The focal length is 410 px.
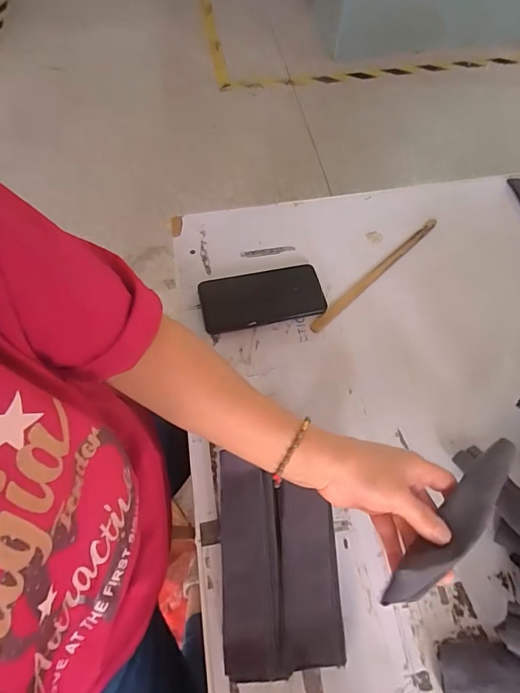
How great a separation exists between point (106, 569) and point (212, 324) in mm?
281

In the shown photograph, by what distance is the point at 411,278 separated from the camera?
59.1cm

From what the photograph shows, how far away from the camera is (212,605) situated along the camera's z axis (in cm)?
44.2

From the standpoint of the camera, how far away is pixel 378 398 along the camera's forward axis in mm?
523

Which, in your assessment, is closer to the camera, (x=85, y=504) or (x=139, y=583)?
(x=85, y=504)

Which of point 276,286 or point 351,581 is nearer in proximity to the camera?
point 351,581

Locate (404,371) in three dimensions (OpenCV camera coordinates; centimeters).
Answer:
(18.7, 2.7, 54.1)

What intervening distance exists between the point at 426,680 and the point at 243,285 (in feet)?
1.480

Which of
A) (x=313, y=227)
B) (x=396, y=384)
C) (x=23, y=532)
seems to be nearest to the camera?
(x=23, y=532)

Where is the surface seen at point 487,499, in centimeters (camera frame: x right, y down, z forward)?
(19.9, 12.9, 37.9)

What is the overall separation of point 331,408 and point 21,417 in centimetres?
34.9

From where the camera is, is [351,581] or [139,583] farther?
[351,581]

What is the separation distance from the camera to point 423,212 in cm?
62.4

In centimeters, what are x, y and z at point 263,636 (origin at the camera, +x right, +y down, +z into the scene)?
(0.4, 25.0, 40.0)

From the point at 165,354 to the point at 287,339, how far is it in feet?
0.684

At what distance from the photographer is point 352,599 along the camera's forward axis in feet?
1.447

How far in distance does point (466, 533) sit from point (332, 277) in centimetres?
34.0

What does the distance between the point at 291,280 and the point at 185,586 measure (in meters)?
0.677

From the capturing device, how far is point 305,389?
524 millimetres

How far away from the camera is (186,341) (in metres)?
0.387

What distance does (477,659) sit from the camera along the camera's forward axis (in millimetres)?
418

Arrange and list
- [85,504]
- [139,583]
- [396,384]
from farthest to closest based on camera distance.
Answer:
[396,384]
[139,583]
[85,504]

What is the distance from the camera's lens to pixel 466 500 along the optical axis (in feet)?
1.268
